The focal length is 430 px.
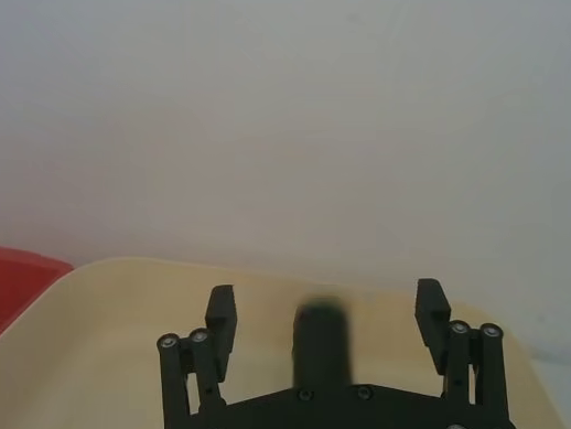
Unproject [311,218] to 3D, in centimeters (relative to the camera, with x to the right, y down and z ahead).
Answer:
(2.4, 0.4, 39.1)

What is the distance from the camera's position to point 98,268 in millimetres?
351

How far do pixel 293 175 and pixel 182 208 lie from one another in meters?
0.112

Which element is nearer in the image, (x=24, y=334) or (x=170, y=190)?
(x=24, y=334)

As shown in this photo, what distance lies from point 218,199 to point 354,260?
138 millimetres

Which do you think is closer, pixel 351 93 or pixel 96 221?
pixel 351 93

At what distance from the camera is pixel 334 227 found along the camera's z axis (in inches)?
15.41

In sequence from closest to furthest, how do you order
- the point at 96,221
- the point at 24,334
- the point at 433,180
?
the point at 24,334 → the point at 433,180 → the point at 96,221

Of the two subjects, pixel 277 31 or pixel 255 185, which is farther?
pixel 255 185

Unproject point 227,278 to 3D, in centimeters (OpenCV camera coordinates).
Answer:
(-4.6, 5.0, 34.9)

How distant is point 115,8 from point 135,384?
0.285 metres

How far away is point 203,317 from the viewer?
37.7 centimetres

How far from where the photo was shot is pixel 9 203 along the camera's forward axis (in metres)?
0.430

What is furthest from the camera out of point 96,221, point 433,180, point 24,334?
point 96,221

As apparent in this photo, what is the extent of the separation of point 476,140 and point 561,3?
107 millimetres

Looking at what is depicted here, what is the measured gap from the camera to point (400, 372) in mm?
365

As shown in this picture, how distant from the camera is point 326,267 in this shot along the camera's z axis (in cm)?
41.6

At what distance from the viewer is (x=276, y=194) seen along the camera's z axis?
38.5cm

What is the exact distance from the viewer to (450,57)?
0.302 metres

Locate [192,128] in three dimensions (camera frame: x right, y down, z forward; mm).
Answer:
(-78, -72, 365)

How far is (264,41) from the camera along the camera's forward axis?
1.046 ft

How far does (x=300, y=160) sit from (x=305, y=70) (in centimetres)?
7.6

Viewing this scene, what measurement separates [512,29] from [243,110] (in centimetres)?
20.8
